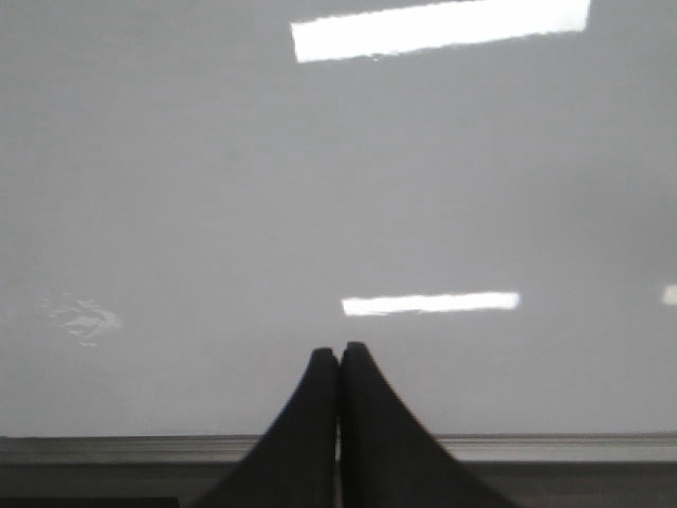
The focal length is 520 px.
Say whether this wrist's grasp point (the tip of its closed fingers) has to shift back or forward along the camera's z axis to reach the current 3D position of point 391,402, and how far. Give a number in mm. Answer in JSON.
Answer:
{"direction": "back", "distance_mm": 29}

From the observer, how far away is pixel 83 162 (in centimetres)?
40.1

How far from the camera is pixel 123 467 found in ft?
1.19

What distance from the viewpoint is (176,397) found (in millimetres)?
370

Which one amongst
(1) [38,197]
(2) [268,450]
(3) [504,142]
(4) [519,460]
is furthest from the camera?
(1) [38,197]

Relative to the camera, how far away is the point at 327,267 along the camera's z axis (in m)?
0.37

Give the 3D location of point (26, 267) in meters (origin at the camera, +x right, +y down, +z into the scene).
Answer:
(-0.239, 0.018, 0.395)

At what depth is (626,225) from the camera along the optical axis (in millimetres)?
355

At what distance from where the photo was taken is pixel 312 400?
89 millimetres

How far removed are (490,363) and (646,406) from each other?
0.334 feet

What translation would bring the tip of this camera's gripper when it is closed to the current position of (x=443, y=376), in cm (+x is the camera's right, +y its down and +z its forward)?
(6.8, 5.9, 23.7)

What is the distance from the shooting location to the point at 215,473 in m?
0.37

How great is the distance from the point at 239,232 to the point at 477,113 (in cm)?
19.3

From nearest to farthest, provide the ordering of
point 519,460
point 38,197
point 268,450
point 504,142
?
point 268,450 < point 519,460 < point 504,142 < point 38,197

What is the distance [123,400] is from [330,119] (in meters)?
0.25

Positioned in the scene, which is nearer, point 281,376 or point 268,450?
point 268,450

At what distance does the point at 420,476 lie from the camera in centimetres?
6.8

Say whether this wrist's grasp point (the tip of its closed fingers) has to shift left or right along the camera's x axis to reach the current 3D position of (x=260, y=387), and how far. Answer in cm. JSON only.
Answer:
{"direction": "left", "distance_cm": 5.8}

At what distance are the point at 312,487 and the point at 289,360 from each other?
307 millimetres

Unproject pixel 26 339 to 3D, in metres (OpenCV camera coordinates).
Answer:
(-0.234, 0.071, 0.388)

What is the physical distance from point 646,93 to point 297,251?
0.27 metres

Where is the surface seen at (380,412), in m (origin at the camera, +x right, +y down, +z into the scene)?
(0.006, 0.028, 0.085)

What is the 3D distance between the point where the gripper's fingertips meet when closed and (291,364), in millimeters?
256

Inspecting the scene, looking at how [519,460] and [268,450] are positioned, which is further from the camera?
[519,460]

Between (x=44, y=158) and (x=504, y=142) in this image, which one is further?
(x=44, y=158)

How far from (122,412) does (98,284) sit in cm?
9.4

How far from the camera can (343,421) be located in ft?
0.31
